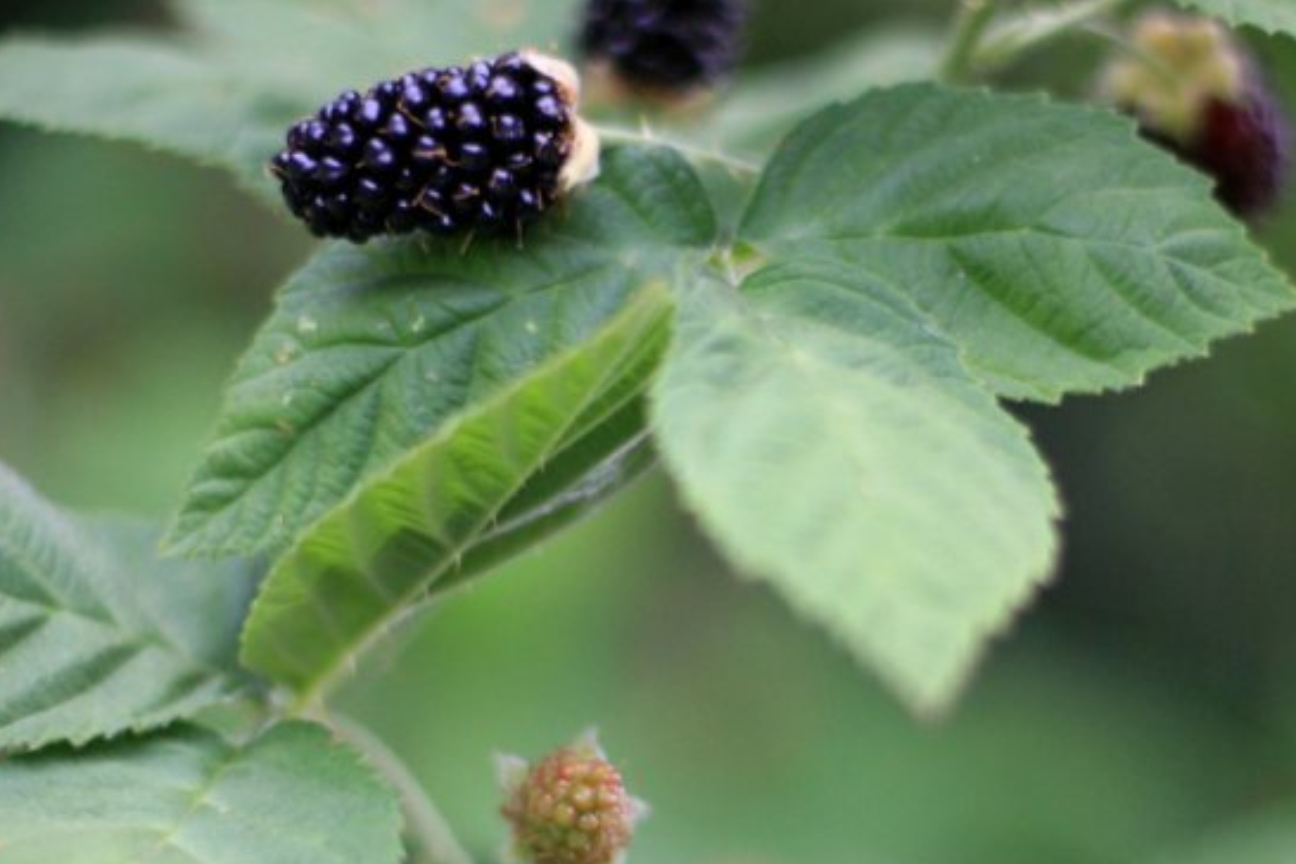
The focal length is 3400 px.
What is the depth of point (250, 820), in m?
0.251
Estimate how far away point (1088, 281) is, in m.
0.259
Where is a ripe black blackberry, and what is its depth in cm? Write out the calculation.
Position in the image: (440, 153)
Opposite edges: (278, 183), (585, 124)
Apparent size = √((585 - 278)² + (183 - 124)²) = 313 px
Physical size ≈ 2.4 cm
Distance from the camera = focal length · physical size / apparent size = 3400 · 2.4 / 313 = 26.1 cm
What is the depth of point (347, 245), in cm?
26.8
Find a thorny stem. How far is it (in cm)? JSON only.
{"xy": [435, 839], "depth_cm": 27.7}
